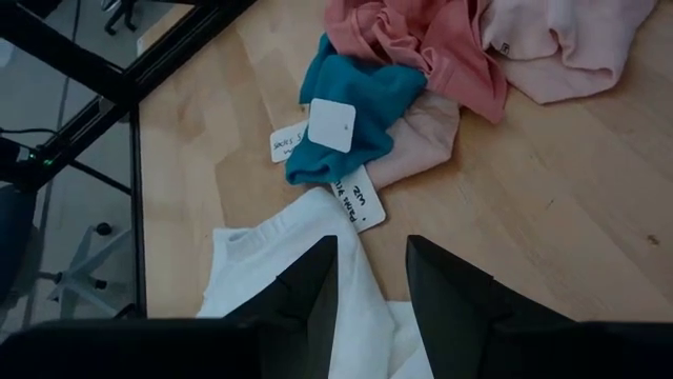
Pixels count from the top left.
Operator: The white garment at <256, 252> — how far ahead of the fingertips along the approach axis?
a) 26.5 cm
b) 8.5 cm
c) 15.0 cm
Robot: c
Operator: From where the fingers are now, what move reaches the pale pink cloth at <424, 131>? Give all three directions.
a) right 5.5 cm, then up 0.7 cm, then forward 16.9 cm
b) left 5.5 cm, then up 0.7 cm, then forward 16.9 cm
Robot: a
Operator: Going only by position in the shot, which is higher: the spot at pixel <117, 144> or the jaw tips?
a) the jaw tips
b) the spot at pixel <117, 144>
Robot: b
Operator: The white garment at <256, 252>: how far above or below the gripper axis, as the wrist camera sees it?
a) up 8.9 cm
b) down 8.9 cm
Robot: b
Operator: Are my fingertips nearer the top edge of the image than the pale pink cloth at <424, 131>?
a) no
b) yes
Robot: a
